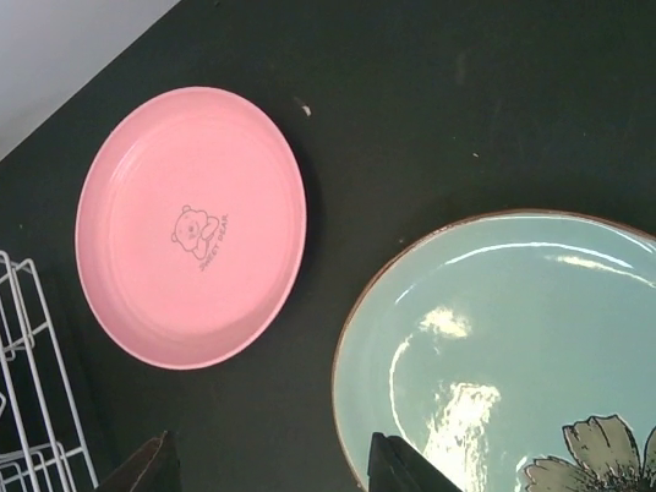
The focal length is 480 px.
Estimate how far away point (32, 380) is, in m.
0.445
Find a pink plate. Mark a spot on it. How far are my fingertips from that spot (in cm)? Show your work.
Where the fingertips would meet: at (274, 462), depth ≈ 9.6 cm
Pink plate: at (190, 229), depth ≈ 36.3 cm
Ahead = object depth − fingertip depth = 36.3 − 9.6 = 26.7 cm
Right of the fingertips ≈ -5.6 cm
Down from the fingertips ≈ -8.3 cm
Total distance = √(ahead² + right² + down²) = √(26.7² + (-5.6)² + (-8.3)²) = 28.5 cm
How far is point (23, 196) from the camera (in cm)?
45.8
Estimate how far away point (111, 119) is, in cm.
40.8
